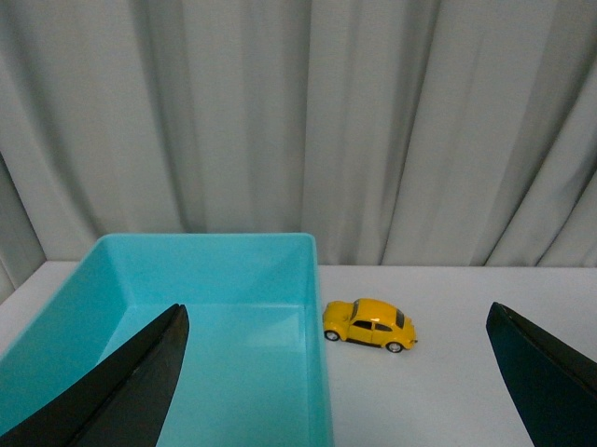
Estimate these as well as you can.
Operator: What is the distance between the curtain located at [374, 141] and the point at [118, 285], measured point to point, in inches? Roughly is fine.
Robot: approx. 14 inches
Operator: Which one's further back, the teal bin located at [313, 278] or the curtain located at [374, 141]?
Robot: the curtain
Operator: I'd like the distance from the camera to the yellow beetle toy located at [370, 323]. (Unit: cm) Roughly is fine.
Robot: approx. 40 centimeters
